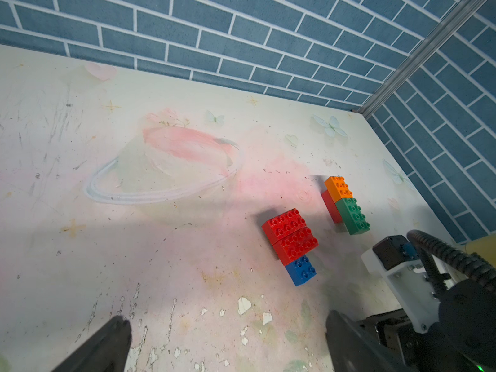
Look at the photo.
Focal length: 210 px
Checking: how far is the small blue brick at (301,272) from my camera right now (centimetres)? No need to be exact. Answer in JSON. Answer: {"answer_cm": 30}
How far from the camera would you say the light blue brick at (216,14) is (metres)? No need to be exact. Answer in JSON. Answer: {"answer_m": 0.41}
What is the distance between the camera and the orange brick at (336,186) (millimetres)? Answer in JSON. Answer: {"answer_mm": 396}
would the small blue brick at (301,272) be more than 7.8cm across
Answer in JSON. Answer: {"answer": false}
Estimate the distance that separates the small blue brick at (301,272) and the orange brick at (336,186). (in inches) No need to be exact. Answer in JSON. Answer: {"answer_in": 7}
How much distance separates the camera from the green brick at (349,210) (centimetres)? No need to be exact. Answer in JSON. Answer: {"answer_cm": 38}
